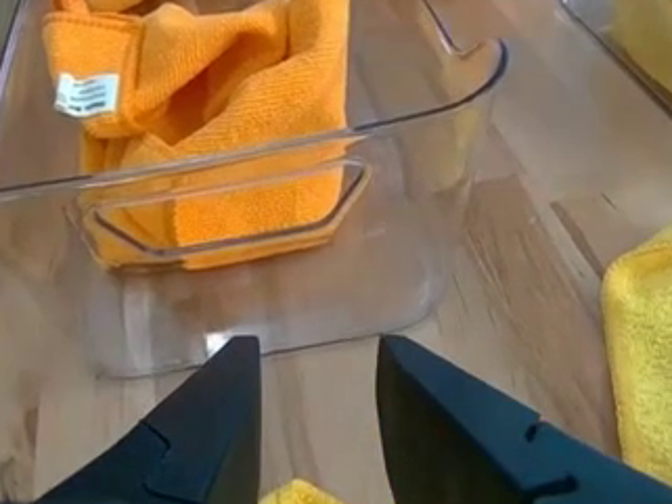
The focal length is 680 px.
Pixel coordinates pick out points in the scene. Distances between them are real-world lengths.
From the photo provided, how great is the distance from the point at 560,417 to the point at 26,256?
0.179m

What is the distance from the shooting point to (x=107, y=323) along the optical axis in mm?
225

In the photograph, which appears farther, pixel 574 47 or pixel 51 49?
pixel 574 47

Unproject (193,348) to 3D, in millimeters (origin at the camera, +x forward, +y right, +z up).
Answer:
(247, -53, -36)

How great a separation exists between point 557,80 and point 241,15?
17.3cm

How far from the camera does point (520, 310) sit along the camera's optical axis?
26.6 cm

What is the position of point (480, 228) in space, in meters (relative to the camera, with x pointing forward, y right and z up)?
(0.296, 0.060, 0.010)

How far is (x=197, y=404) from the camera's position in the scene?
0.254 ft

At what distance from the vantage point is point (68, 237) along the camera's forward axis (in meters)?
0.185

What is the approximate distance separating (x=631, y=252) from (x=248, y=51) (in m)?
0.177

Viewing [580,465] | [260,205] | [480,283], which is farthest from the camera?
[480,283]

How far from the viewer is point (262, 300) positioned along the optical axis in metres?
0.228

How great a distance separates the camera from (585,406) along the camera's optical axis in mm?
238

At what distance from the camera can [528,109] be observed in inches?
13.83

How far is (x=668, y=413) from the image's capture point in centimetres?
22.7

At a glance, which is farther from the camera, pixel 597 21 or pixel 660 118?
pixel 597 21

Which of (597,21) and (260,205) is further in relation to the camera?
(597,21)

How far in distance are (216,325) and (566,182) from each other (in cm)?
17.1

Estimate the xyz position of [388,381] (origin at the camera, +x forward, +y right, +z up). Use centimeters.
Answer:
(10.0, 0.7, -1.9)

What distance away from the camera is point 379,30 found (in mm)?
411

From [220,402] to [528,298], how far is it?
210mm

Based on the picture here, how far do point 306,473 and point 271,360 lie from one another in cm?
4.7

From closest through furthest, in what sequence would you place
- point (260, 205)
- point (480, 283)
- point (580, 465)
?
point (580, 465), point (260, 205), point (480, 283)
